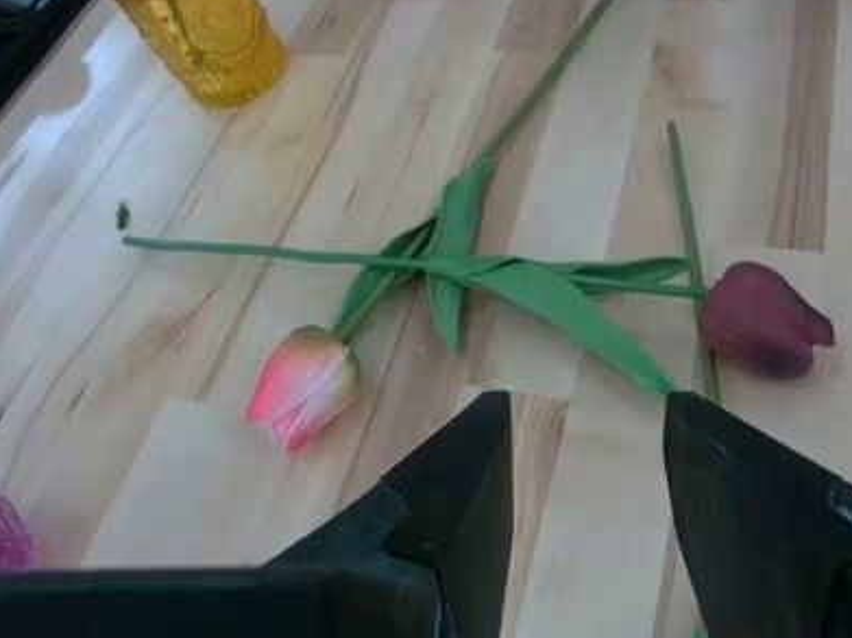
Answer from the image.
Which is horizontally closer to the image's right edge, the dark red tulip at (765, 316) or the pink tulip at (303, 386)?
the dark red tulip

If the wrist camera rolled 180 degrees about its lens axis, on which side of the pink tulip at (303, 386) would the dark red tulip at (765, 316) appear, right or left?
left

